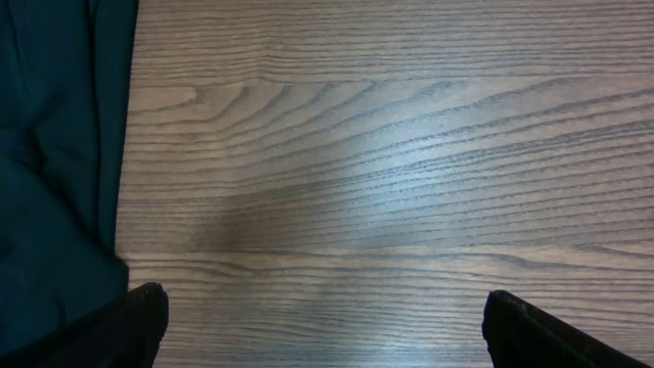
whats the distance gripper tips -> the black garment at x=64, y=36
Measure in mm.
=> Approximately 273 millimeters.
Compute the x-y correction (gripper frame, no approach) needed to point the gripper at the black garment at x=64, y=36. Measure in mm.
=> Left by 188 millimeters and up by 64 millimeters.
